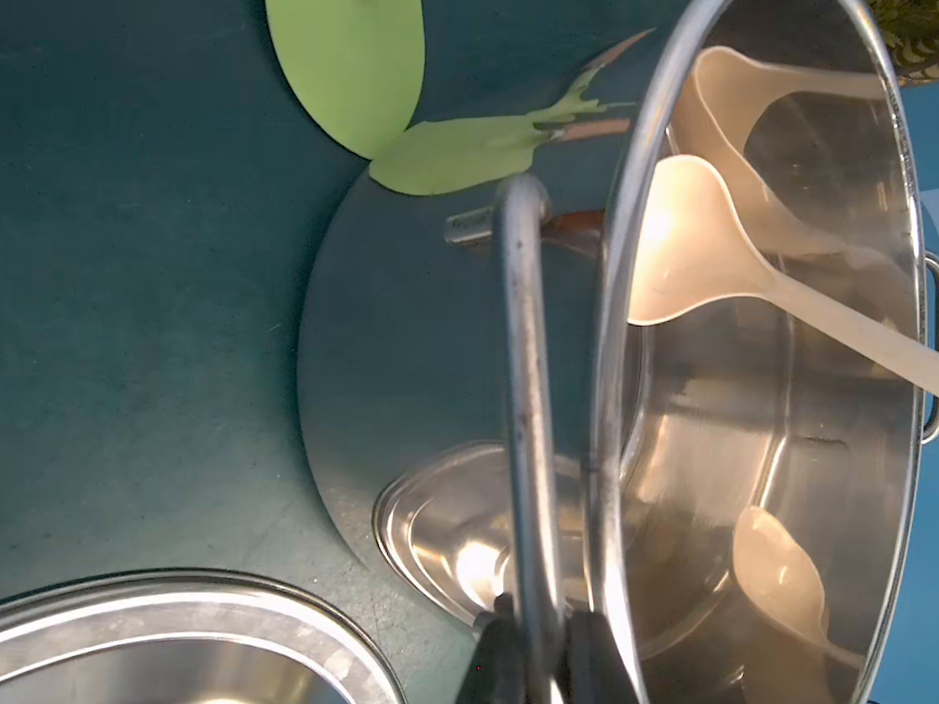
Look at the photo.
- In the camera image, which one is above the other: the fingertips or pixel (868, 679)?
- the fingertips
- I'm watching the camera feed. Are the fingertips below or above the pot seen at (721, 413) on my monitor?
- below
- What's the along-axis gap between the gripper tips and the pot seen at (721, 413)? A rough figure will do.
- 0.19 m
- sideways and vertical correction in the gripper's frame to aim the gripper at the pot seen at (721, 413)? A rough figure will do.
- 0.10 m right and 0.12 m down
